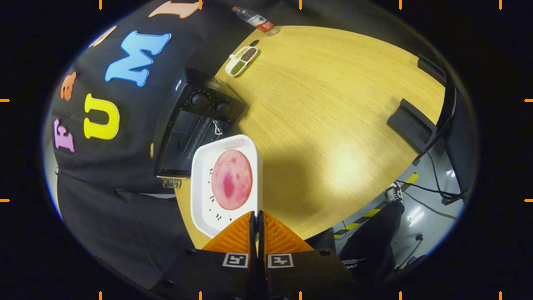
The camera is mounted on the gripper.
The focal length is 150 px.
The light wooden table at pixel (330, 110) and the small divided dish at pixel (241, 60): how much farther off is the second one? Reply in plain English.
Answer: It's 0.225 metres farther away.
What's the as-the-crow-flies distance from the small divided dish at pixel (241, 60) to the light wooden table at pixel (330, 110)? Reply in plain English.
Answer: That's roughly 0.449 metres.
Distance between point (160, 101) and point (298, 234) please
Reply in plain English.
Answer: Close to 0.840 metres.
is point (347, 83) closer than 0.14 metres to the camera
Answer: no
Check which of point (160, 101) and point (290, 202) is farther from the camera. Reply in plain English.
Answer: point (160, 101)
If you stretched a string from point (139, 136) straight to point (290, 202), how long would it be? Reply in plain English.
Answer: Around 0.860 metres, point to point.
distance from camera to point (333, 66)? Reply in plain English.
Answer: I'd say 0.252 metres.
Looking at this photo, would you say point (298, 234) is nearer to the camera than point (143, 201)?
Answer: yes
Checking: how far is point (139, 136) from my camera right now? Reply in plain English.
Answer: That's 0.581 metres.
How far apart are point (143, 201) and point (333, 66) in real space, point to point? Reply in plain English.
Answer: They're about 1.120 metres apart.
